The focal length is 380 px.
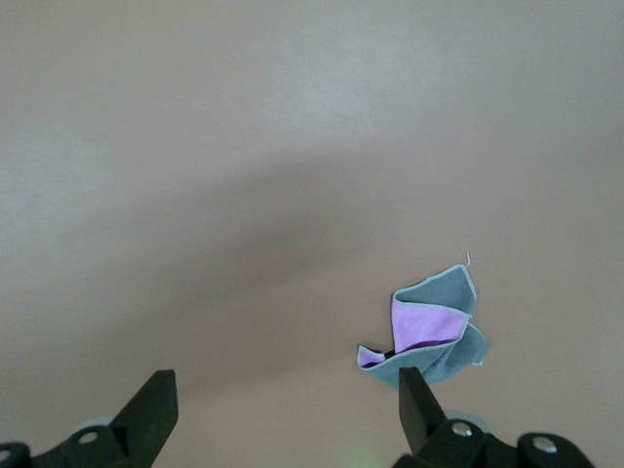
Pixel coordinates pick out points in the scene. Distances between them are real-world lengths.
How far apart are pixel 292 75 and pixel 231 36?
0.086 meters

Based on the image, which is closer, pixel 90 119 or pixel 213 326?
pixel 90 119

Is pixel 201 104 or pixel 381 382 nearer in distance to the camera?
pixel 201 104

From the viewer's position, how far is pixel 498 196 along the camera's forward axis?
1.702ft

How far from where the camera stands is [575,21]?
0.457 m

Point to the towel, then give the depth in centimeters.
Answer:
(428, 326), 56.5 centimeters

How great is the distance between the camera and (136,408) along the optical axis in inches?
4.69

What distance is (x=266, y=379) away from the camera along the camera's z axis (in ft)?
1.939

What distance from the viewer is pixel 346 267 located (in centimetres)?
54.3

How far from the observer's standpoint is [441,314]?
0.560 m

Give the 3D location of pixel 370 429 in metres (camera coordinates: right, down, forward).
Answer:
(0.092, 0.322, 0.623)

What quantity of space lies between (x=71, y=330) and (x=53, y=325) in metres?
0.027

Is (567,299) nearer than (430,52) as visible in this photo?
No

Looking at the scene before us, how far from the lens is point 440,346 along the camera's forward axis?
0.539 meters

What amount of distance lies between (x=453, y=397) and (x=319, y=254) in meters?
0.330

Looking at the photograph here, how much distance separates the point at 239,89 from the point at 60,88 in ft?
0.735

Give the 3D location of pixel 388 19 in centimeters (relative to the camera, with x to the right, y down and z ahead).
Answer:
(9.0, -26.3, 45.4)

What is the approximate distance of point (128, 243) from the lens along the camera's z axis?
0.527 m
